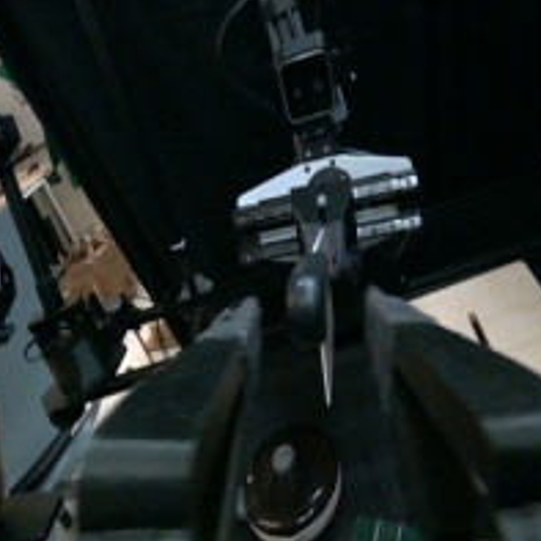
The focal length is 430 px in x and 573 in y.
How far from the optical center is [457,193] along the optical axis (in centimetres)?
75.3

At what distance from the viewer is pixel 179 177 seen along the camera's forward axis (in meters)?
0.813

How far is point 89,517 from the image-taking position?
0.073m

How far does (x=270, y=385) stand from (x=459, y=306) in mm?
289

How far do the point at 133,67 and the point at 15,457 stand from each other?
1023 millimetres

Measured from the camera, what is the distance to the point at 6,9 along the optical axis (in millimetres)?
723

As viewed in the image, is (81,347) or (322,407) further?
(81,347)

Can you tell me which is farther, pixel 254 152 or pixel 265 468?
pixel 254 152

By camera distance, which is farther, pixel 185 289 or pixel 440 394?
pixel 185 289

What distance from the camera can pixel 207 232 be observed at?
849 mm

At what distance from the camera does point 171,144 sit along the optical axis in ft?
2.589

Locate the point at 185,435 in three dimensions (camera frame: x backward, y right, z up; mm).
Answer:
(-76, -15, -21)

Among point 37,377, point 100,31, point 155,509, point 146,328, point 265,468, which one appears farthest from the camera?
point 37,377

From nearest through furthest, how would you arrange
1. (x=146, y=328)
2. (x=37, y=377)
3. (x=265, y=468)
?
(x=265, y=468)
(x=146, y=328)
(x=37, y=377)

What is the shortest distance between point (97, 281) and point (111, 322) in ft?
5.806

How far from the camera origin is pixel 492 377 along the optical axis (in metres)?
0.085

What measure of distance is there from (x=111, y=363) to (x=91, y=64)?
15.82 inches

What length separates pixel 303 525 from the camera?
0.423 m

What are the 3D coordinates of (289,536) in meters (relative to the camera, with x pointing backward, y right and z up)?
(-0.425, 0.019, -0.196)

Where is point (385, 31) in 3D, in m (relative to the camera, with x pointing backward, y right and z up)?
(-0.668, 0.183, 0.284)

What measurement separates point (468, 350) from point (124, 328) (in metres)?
0.868

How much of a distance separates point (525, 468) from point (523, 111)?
2.453ft

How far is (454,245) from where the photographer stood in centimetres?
68.4
